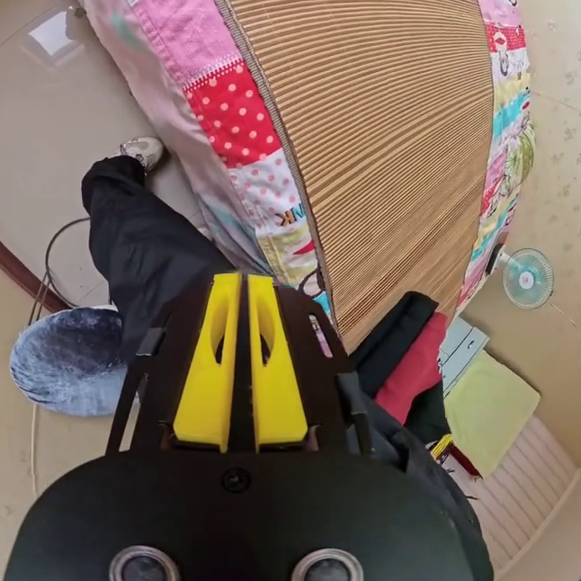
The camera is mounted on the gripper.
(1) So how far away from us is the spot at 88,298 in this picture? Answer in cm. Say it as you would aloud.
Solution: Seventy-seven centimetres
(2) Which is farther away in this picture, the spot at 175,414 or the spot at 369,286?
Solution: The spot at 369,286
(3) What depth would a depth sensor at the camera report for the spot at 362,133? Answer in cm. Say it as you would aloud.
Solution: Thirty-three centimetres
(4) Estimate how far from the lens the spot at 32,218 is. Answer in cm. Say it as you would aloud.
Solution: Fifty-three centimetres
